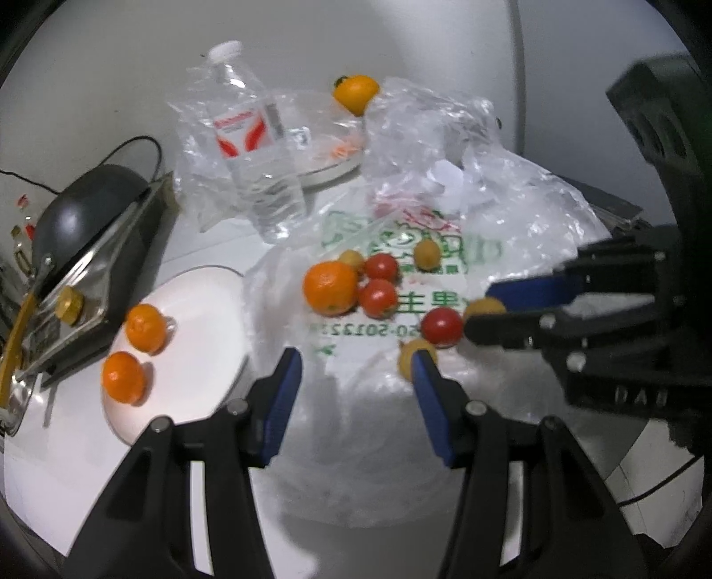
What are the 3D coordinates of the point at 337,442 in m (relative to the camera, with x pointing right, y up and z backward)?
(-0.009, -0.089, -0.139)

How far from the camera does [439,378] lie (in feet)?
0.312

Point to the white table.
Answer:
(80, 472)

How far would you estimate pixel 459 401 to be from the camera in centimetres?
8.1

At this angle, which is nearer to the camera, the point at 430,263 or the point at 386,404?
the point at 386,404

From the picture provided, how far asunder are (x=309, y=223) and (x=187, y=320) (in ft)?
0.486

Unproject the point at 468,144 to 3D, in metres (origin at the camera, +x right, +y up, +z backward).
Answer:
(0.115, 0.143, -0.230)

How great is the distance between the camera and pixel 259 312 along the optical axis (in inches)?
6.24

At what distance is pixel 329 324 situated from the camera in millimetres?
205

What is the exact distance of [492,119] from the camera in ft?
0.679

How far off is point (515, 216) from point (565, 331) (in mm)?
184

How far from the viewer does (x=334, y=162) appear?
13.45 inches

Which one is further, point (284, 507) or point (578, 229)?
point (578, 229)

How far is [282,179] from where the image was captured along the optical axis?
0.253 m

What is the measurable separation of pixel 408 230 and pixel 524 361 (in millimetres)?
166

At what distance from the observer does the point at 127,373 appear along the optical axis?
153mm

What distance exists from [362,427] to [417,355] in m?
0.063

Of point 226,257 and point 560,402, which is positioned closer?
point 560,402
